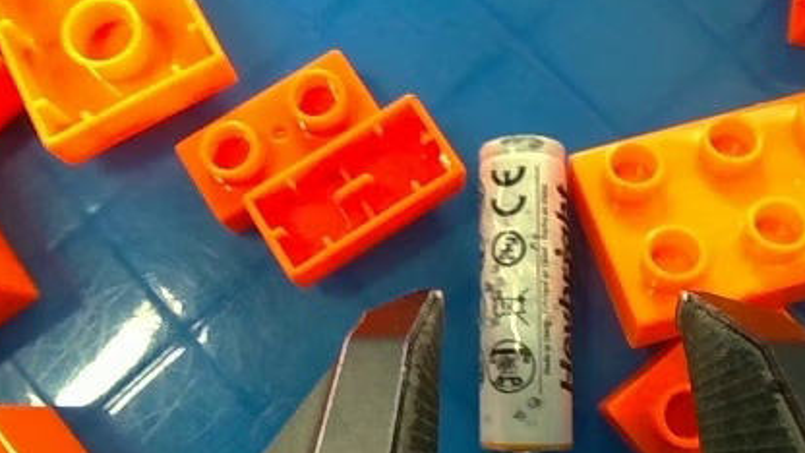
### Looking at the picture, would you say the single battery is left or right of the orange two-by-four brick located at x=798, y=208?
left

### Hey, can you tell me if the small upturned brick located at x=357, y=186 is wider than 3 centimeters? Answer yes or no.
No

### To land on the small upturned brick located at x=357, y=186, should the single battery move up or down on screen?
up

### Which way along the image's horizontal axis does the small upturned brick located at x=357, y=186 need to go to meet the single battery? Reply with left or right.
right

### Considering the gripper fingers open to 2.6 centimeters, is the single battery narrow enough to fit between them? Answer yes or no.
Yes

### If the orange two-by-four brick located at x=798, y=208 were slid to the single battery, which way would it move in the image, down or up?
down

